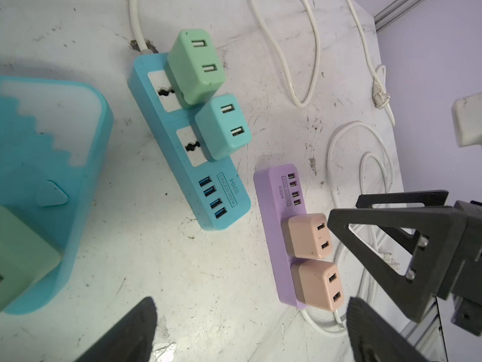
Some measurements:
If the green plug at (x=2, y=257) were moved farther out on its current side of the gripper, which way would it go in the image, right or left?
Left.
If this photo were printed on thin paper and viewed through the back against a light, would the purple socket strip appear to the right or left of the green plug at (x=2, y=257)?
Left.
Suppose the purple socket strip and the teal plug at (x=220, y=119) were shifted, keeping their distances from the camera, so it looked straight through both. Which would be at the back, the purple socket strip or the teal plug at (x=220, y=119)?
The purple socket strip.
